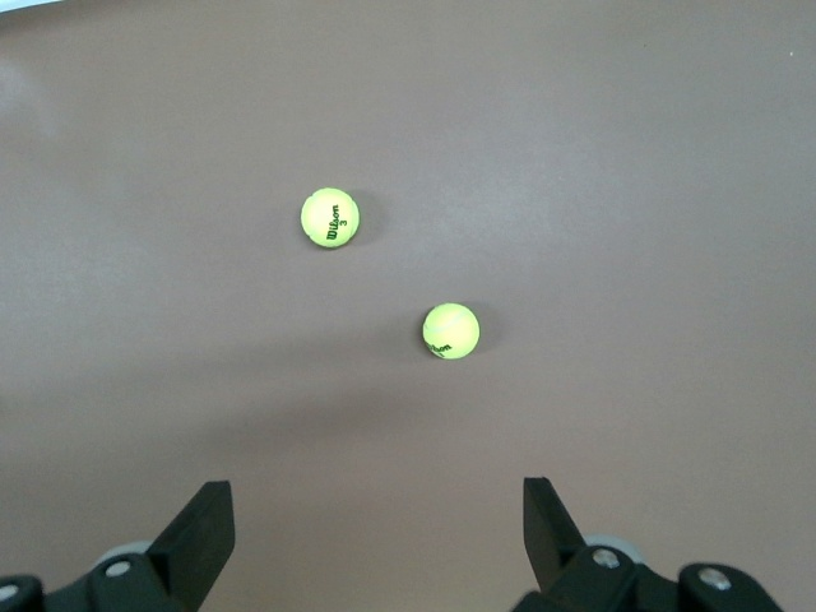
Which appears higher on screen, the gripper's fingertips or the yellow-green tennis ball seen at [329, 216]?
the yellow-green tennis ball seen at [329, 216]
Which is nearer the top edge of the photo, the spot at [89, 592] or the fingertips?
the fingertips
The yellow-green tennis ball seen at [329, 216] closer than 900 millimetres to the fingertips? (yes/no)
yes
